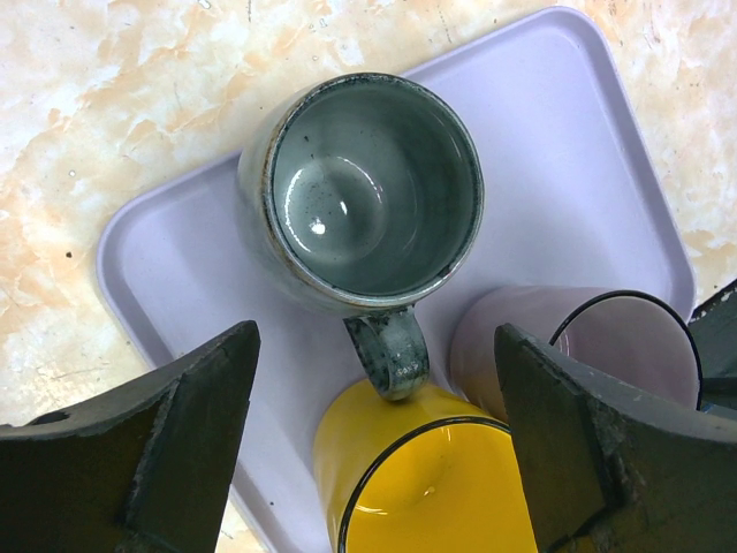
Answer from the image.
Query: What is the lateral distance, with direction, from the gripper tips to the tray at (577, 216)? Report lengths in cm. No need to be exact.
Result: right: 12 centimeters
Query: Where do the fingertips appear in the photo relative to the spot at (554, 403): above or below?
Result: above
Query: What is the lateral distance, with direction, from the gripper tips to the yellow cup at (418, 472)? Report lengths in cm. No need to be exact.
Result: right: 2 centimeters
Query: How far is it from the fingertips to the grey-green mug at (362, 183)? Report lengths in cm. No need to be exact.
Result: 10 centimeters
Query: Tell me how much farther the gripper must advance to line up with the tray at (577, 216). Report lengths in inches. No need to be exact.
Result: 5 inches
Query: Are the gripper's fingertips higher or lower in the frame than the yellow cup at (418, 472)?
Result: higher
